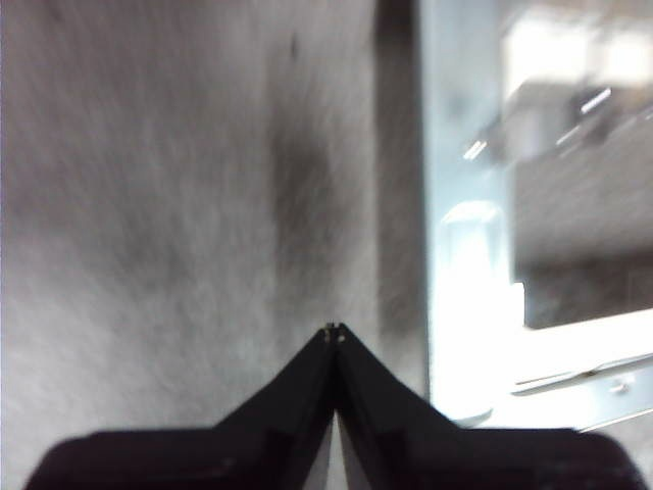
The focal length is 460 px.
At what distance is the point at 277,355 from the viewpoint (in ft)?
0.589

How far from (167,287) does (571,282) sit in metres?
0.181

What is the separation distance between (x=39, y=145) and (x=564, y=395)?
19.8cm

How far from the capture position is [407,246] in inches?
7.54

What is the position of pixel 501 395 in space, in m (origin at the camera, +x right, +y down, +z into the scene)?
(0.057, 0.051, 0.159)

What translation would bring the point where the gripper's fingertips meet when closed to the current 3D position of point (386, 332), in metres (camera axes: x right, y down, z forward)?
(0.021, 0.007, 0.071)

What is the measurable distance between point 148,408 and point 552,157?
0.645 feet

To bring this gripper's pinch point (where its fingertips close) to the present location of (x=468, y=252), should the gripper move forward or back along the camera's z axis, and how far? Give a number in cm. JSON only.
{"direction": "forward", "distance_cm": 2.7}

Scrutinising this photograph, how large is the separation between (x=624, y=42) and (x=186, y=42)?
165 mm

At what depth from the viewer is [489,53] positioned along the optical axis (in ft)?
0.479

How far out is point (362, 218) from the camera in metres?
0.184

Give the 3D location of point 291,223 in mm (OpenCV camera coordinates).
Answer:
(-16, -9, 174)

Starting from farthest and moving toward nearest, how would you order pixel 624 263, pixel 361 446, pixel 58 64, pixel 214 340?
pixel 624 263 → pixel 214 340 → pixel 58 64 → pixel 361 446

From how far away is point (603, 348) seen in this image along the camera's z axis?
0.179 m

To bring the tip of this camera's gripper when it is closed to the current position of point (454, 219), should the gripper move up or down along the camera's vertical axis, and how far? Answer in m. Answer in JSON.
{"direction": "up", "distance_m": 0.038}

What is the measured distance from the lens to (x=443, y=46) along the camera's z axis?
0.141 metres

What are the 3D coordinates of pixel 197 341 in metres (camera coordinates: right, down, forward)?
(-0.050, 0.035, 0.169)

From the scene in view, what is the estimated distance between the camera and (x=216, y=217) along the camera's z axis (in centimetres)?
16.5

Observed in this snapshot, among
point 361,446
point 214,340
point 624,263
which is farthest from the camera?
point 624,263

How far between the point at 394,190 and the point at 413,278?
0.125 ft

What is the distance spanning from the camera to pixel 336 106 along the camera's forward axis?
175 mm

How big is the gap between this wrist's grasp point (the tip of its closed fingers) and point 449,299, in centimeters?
4.6

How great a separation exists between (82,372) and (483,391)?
0.443ft

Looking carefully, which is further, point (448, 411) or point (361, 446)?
point (448, 411)

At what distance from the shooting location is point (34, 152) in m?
0.145

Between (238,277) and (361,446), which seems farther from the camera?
(238,277)
